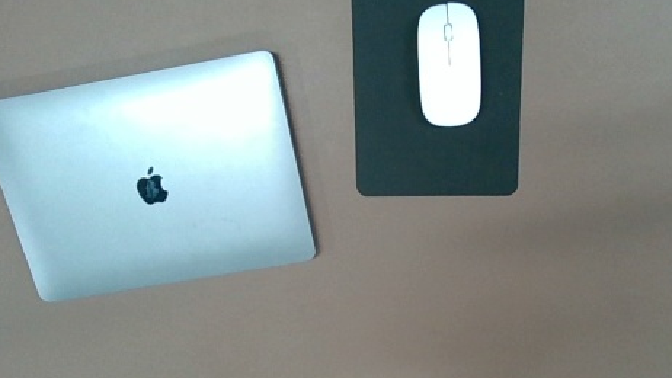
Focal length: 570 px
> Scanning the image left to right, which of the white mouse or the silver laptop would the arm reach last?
the white mouse
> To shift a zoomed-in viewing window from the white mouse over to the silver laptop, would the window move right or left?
left
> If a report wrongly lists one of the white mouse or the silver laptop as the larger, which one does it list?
the white mouse
